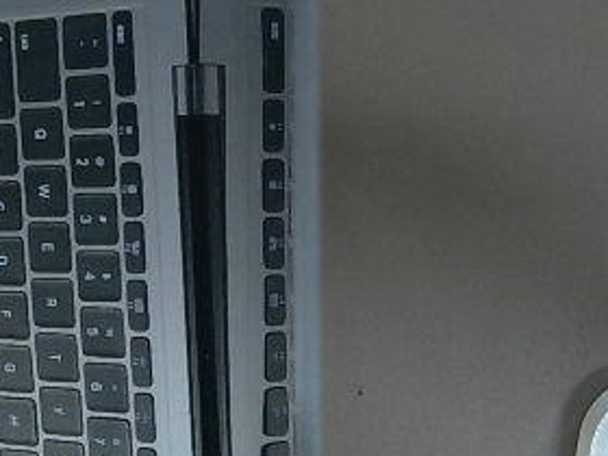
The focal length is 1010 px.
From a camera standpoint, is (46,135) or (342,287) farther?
(342,287)

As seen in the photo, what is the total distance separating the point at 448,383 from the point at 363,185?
91mm

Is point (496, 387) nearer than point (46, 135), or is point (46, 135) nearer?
point (46, 135)

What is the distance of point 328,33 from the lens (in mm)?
403

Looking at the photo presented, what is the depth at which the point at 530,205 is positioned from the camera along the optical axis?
1.371ft

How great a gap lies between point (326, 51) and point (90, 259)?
0.13 meters

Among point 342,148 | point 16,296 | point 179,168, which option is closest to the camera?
point 179,168

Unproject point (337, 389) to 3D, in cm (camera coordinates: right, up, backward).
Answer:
(1.4, -6.8, -42.2)

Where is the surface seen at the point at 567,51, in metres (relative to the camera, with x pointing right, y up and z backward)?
(0.104, 0.070, -0.411)

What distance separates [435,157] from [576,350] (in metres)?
0.10

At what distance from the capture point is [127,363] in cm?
35.7

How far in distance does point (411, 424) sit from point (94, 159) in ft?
0.57

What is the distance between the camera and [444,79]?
40.9 centimetres

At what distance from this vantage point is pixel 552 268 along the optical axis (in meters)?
0.42

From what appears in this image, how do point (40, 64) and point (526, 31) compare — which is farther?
point (526, 31)

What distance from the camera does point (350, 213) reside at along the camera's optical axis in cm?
41.3

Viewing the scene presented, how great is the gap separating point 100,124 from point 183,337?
8.2cm

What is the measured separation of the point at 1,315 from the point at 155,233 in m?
0.07

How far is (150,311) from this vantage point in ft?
1.16

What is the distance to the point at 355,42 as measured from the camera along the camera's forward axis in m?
0.40

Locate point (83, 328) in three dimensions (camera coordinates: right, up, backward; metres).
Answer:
(-0.080, -0.037, -0.362)

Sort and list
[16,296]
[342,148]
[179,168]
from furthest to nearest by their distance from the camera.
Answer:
1. [342,148]
2. [16,296]
3. [179,168]

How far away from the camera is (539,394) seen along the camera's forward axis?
42.8cm
